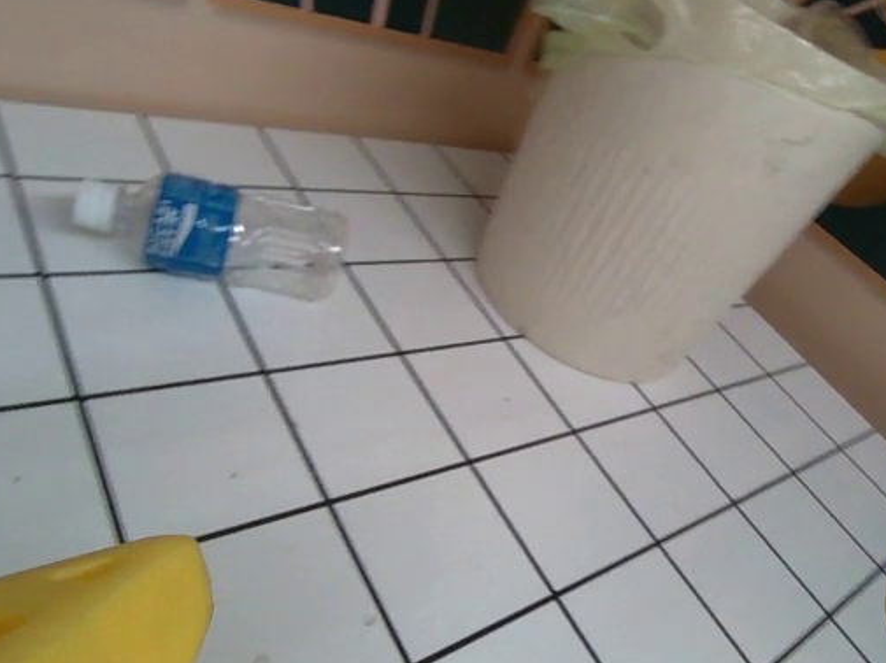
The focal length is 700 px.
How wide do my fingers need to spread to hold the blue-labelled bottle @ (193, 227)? 0.060 m
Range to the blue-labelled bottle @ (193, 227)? 0.426 m
